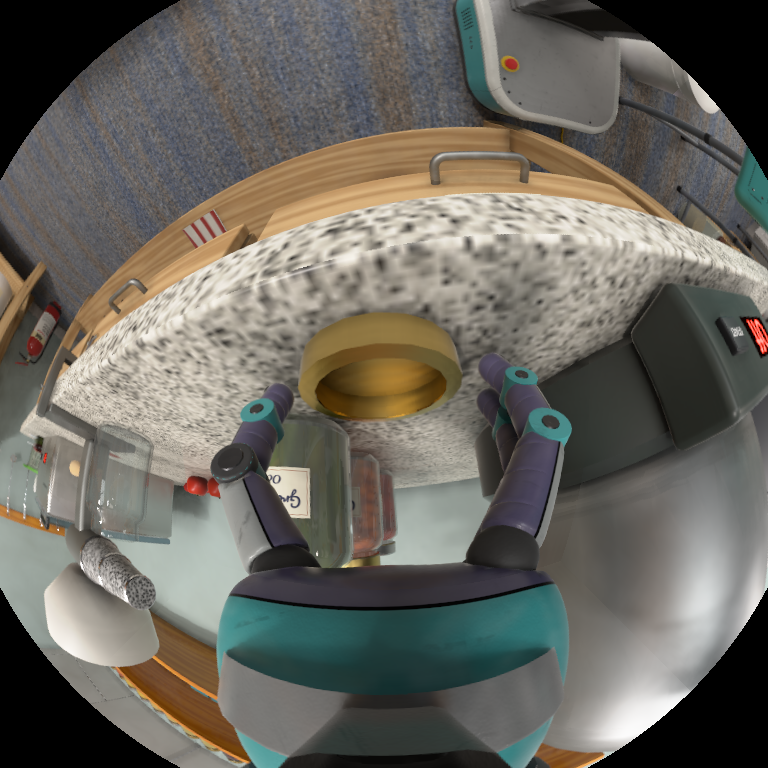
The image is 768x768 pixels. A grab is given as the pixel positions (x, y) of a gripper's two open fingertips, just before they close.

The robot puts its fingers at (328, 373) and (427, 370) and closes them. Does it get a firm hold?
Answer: No

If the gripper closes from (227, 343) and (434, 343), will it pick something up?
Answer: No

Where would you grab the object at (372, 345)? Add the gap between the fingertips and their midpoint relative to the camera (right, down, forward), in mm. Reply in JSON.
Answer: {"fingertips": [[284, 378], [472, 365]], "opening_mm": 90, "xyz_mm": [-2, -6, 120]}

